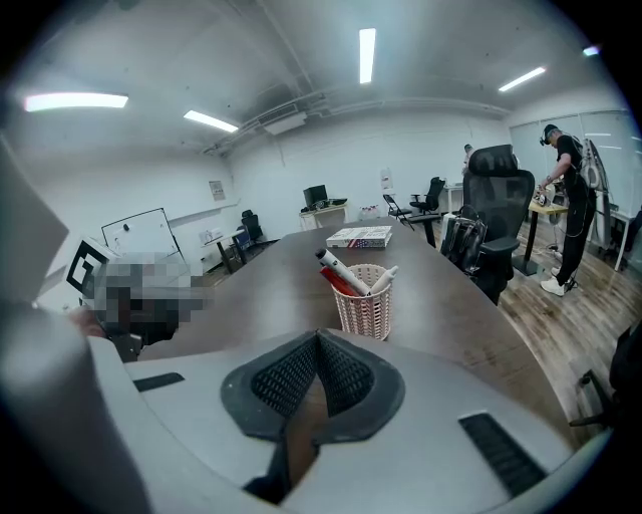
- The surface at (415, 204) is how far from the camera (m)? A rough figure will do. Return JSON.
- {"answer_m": 3.1}
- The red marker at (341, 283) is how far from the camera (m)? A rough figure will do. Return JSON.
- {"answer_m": 0.2}
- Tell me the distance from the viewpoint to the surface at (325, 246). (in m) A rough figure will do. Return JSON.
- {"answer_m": 0.7}
